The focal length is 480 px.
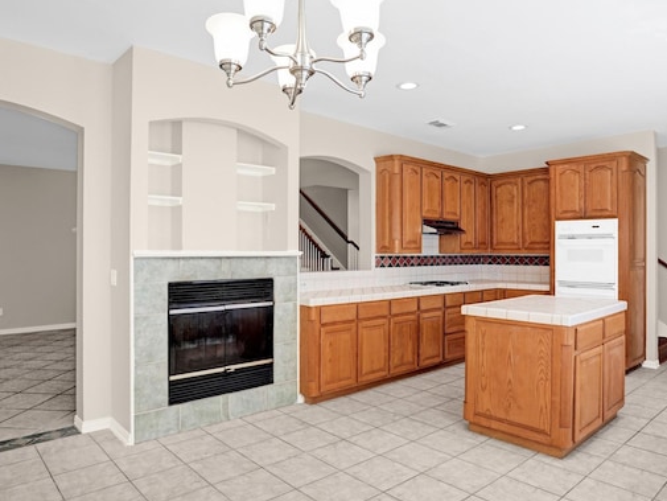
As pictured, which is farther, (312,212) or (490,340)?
(312,212)

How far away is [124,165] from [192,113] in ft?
2.09

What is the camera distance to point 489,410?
3.43m

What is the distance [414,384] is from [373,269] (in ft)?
4.62

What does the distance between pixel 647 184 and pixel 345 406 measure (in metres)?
4.43

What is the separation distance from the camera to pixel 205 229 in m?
3.82

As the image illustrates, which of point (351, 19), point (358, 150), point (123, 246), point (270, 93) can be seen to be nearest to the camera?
point (351, 19)

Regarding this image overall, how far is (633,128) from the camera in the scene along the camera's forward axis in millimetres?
5626

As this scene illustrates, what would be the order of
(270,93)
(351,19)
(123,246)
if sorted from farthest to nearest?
(270,93), (123,246), (351,19)

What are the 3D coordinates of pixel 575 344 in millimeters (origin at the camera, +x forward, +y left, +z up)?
(3149, -1554, -605)

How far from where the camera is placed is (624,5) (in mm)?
2816

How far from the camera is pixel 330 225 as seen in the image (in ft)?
25.4

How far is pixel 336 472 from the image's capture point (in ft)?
9.47

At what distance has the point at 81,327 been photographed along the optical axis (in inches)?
138

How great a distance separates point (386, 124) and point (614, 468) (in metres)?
3.87

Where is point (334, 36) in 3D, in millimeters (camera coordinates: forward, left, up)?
(3167, -6, 1411)

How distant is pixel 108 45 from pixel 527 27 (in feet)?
9.16

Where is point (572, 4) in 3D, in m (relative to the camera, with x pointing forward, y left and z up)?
(2.80, -1.37, 1.41)

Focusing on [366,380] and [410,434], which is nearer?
[410,434]

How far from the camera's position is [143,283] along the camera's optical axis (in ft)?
10.8

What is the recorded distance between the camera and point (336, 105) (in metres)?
4.71

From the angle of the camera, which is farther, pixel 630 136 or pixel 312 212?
pixel 312 212

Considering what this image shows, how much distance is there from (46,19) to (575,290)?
563 centimetres
